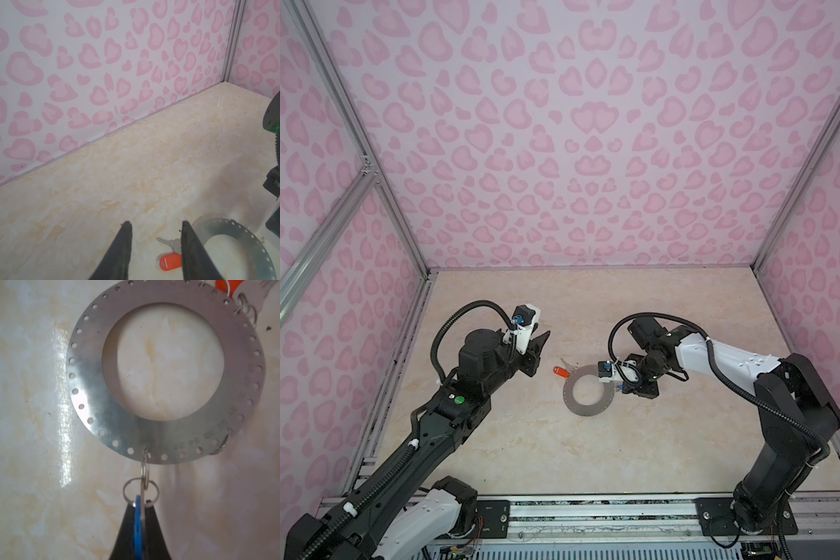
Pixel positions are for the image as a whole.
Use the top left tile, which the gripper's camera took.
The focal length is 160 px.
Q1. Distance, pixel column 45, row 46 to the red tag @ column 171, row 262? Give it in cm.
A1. Somewhere around 52.8 cm.

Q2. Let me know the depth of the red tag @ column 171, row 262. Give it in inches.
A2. 11.2 in or so.

